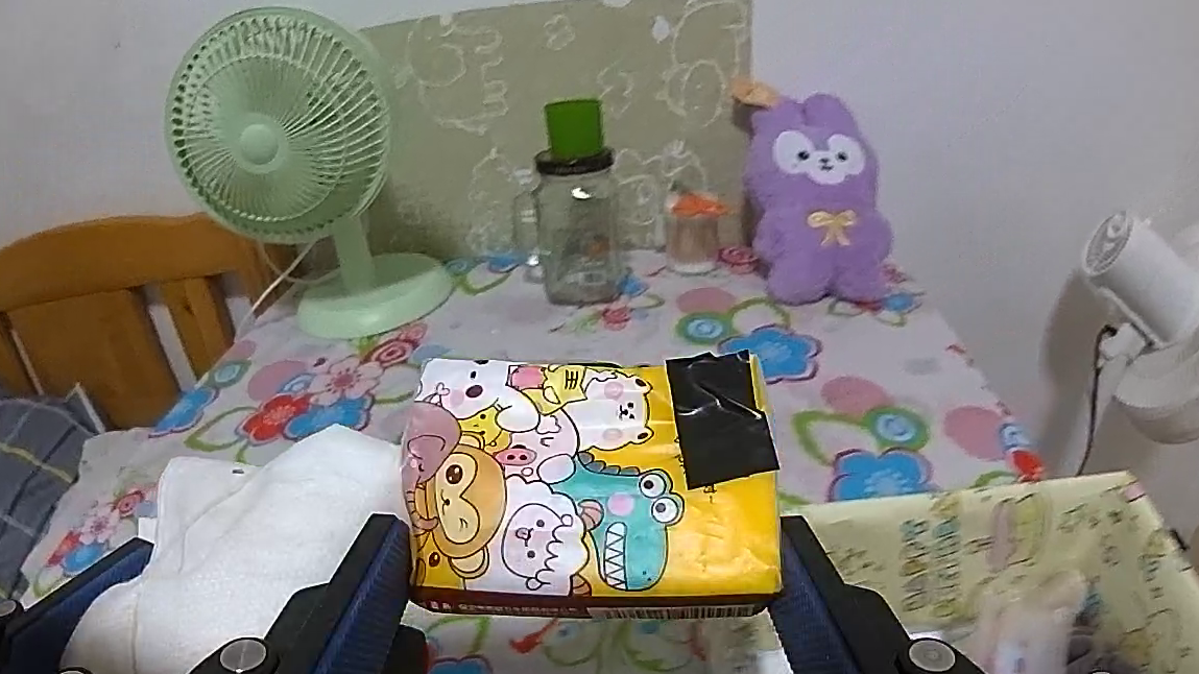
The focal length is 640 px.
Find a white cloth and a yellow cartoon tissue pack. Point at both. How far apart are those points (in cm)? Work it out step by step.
White cloth: at (240, 534), depth ≈ 11.0 cm
Yellow cartoon tissue pack: at (559, 487), depth ≈ 11.5 cm
Gap across the image ≈ 6.4 cm
Depth gap = 11.5 − 11.0 = 0.5 cm
Total distance = √(gap across the image² + depth gap²) = √(6.4² + 0.5²) = 6.4 cm
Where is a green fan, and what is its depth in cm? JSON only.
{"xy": [276, 125], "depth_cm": 44.2}
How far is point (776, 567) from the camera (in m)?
0.102
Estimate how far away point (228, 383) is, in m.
0.537
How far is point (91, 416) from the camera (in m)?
0.833
